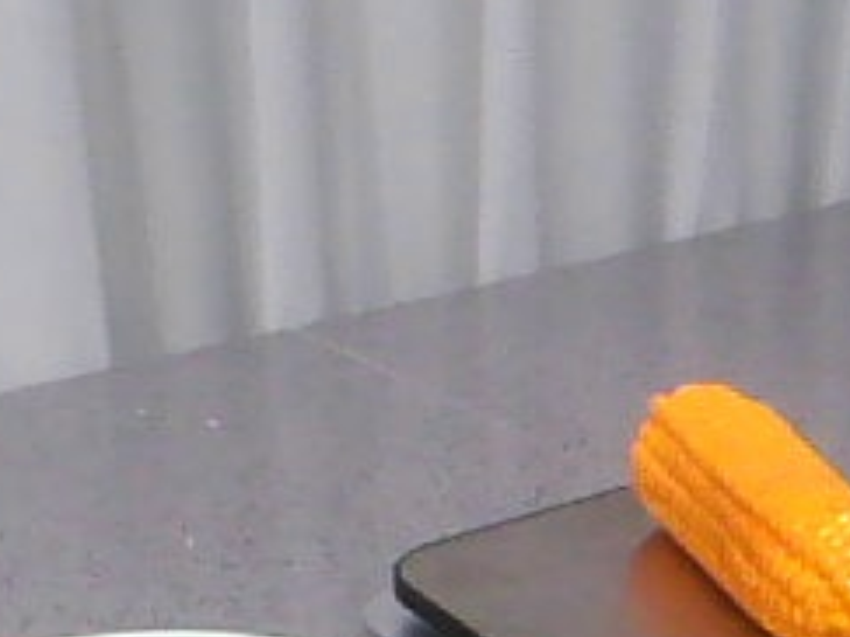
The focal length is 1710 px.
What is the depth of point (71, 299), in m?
0.786
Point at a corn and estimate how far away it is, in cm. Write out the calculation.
Pixel: (788, 540)
Endpoints: (718, 581), (832, 467)
Apparent span = √((832 − 718)² + (581 − 467)²) = 161 px
Actual span ≈ 4.5 cm
Depth = focal length × actual span ÷ apparent span = 1710 × 4.5 ÷ 161 = 47.8 cm
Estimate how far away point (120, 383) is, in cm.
79.6
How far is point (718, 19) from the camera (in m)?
0.954
